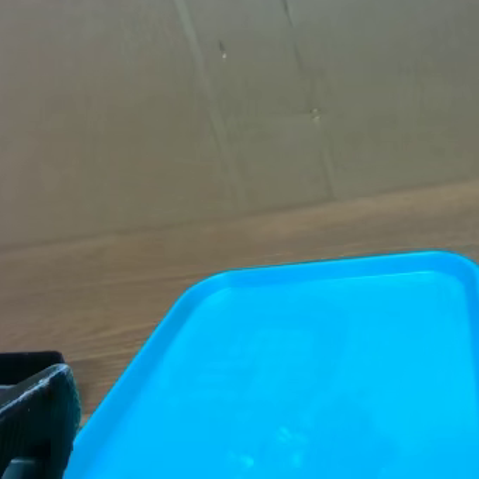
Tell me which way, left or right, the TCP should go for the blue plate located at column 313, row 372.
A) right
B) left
A
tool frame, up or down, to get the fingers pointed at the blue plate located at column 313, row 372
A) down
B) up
A
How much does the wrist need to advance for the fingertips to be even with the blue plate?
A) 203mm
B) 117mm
A
